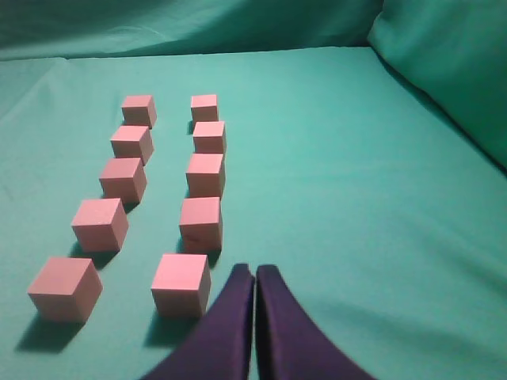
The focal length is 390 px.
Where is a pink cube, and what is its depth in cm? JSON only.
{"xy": [182, 281], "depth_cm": 24.0}
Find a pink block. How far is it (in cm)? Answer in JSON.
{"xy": [66, 289], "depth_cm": 23.8}
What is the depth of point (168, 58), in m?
0.640
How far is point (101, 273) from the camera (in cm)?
28.7
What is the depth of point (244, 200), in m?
0.350
